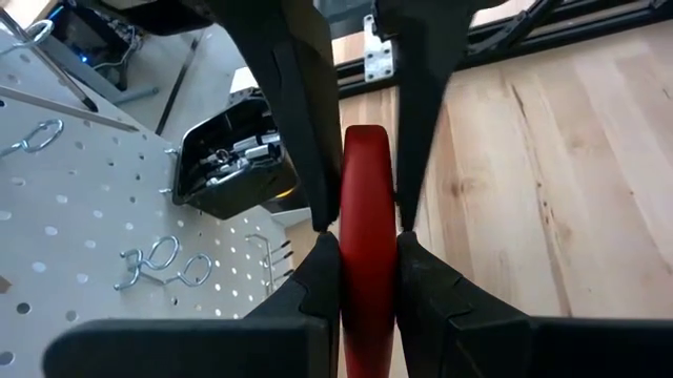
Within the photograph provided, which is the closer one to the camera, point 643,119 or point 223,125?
point 223,125

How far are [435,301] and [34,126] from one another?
11.37 inches

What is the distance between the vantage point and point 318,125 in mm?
90

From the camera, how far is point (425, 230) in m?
0.44

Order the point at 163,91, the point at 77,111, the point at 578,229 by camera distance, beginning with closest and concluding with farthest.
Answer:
the point at 77,111, the point at 578,229, the point at 163,91

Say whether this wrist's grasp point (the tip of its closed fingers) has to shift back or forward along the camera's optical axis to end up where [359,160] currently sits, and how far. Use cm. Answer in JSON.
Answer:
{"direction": "back", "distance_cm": 1.8}

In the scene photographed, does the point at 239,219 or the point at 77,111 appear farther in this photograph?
the point at 239,219

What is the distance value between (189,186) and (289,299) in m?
0.29

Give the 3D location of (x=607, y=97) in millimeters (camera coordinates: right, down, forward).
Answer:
(353, -125, 443)

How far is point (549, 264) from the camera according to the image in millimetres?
372

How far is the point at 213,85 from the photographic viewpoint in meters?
2.27

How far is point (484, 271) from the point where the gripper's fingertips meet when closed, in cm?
33.2

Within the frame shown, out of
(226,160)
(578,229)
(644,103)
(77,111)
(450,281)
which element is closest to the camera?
(450,281)

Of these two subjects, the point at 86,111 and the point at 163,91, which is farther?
the point at 163,91

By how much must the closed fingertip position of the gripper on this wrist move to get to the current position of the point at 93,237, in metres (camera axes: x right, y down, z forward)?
(-0.183, 0.013, 0.128)

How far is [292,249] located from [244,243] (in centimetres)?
11.4

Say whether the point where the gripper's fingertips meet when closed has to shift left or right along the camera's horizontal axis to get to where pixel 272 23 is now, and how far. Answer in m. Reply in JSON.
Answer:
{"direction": "left", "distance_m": 0.026}

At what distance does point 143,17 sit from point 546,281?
413mm

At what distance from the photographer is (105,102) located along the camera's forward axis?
0.961ft

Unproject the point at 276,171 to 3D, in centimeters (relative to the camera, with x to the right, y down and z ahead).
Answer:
(-5.6, -1.8, 30.2)

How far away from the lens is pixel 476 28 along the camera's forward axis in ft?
1.85

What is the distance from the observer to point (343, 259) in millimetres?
86

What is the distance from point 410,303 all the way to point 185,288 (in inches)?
10.66

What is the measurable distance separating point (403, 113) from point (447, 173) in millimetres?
415

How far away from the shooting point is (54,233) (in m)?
0.22

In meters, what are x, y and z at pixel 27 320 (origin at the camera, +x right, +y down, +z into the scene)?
(-0.172, 0.071, 0.187)

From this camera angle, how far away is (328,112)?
9.8cm
